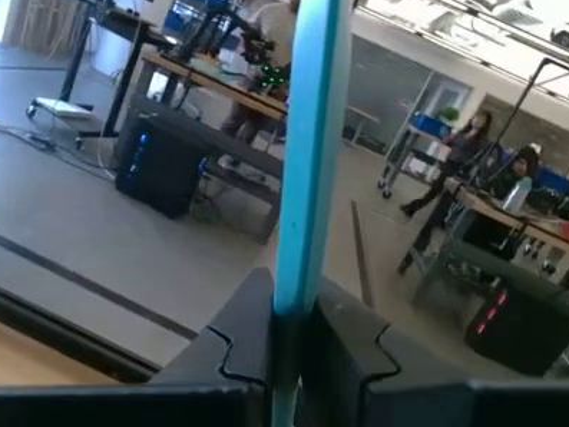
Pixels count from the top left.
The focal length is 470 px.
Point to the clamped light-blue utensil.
(317, 118)
